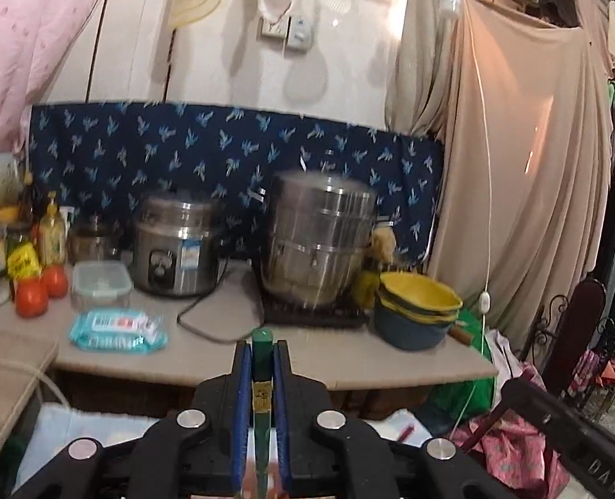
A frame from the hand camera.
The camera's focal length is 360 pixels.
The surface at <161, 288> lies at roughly 33.0 inches from the camera.
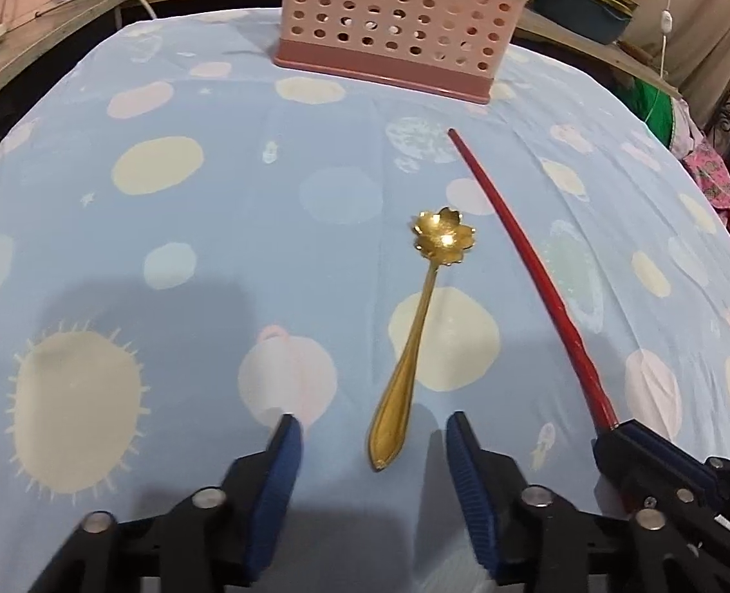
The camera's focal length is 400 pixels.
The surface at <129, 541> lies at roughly 2.5 inches from the camera.
